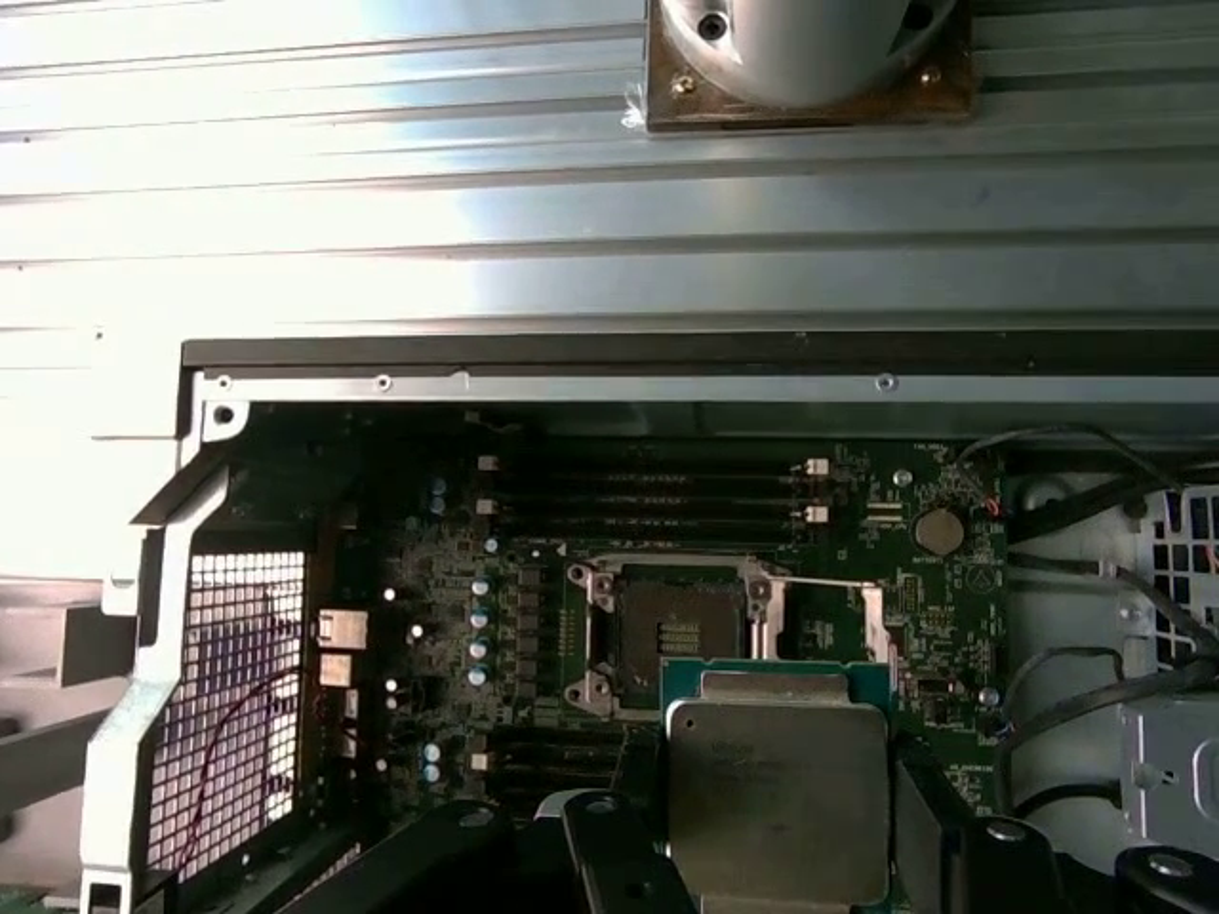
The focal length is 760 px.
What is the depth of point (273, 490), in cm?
26.9
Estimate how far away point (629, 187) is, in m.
0.38
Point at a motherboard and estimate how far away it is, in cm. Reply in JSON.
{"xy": [530, 576], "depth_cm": 34.6}
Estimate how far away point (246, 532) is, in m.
0.28
